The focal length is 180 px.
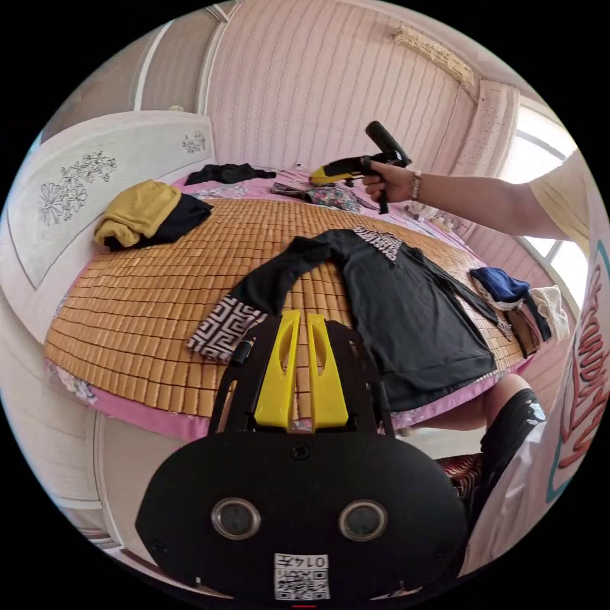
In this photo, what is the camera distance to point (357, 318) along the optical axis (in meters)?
0.328

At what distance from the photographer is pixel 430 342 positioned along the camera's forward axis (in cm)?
32.6

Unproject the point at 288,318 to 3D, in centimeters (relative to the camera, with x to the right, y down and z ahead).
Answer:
(-1.2, 0.5, 11.3)

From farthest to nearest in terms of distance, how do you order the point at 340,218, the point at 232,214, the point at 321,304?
the point at 340,218
the point at 232,214
the point at 321,304

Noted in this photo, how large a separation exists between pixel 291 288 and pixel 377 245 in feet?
1.175

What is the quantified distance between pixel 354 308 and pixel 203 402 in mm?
300

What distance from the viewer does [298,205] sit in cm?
68.9

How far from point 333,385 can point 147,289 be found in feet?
1.394

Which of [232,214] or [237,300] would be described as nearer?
[237,300]

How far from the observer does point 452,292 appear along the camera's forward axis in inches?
18.12

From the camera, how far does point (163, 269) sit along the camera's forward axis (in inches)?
13.15

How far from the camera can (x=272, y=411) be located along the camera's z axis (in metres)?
0.062

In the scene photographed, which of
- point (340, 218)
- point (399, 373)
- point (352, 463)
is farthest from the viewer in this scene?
point (340, 218)

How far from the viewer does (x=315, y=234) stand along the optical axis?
0.530 metres

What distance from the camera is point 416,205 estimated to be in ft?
3.301

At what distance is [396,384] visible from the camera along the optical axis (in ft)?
0.816

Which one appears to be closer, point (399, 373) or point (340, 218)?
point (399, 373)

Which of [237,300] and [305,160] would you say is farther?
[305,160]

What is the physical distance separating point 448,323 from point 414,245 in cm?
43.8

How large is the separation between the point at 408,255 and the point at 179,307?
2.241ft

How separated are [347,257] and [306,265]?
0.122m

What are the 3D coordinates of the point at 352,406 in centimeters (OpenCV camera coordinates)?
(1.7, 3.8, 6.4)

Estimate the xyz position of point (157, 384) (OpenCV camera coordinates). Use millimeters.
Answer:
(-224, 109, 195)
